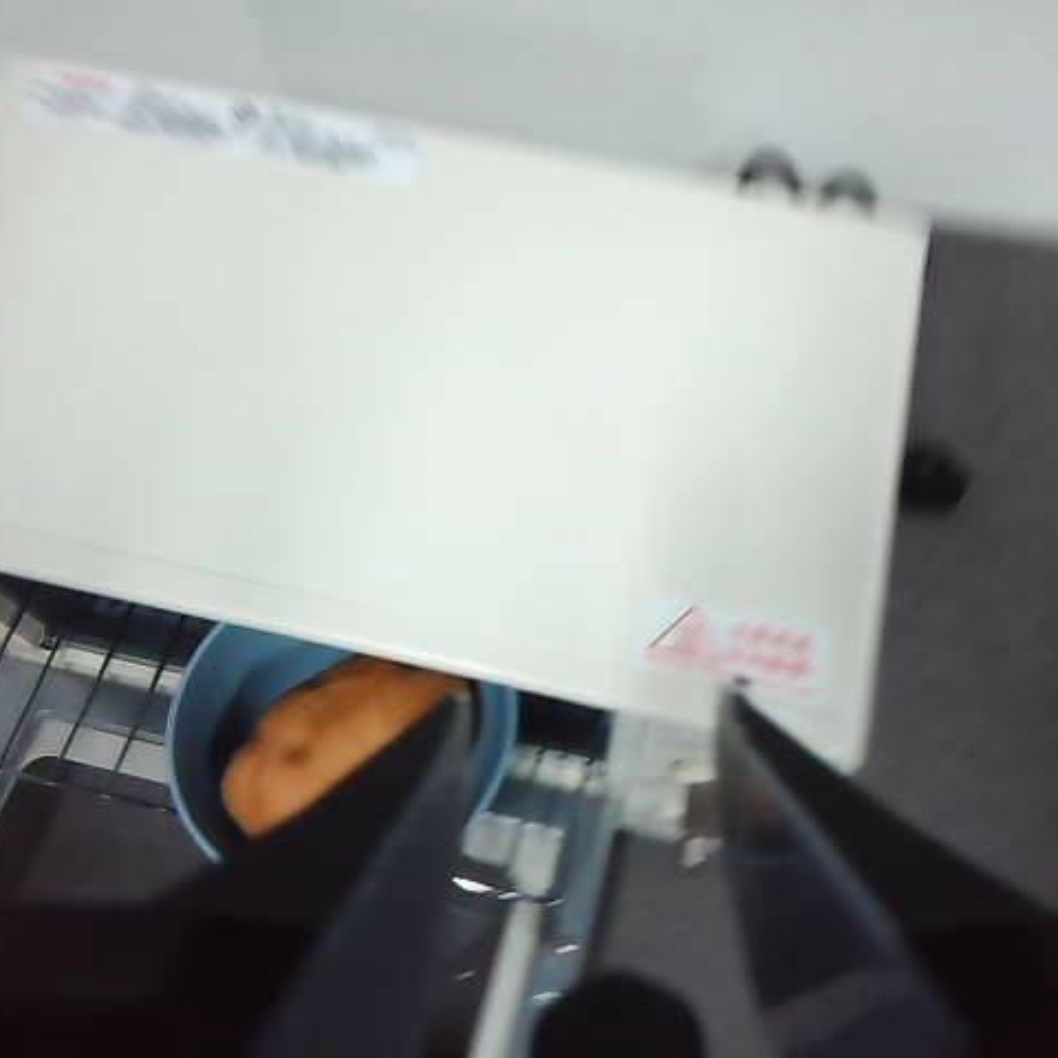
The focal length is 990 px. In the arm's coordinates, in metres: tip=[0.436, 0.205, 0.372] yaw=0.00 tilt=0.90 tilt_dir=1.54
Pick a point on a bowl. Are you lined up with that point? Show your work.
Bowl: at (241, 671)
Going straight down, the gripper lands at: (557, 985)
Offset right in the picture ~ -0.131 m
Offset up in the picture ~ 0.103 m
Picture right, in the arm's axes = (cos(yaw), sin(yaw)) = (cos(0.00), sin(0.00)) = (1.000, 0.000)
Picture up, in the arm's axes = (-sin(yaw), cos(yaw)) = (0.000, 1.000)
Move = offset right * picture right + offset up * picture up = -0.131 * (1.000, 0.000) + 0.103 * (0.000, 1.000) = (-0.131, 0.103) m
Target = tip + move = (0.436, 0.205) + (-0.131, 0.103) = (0.305, 0.308) m
Distance to move = sqrt((-0.131)**2 + 0.103**2) = 0.167 m
Lined up (within 0.02 m)? 0.167 >= 0.02, so no
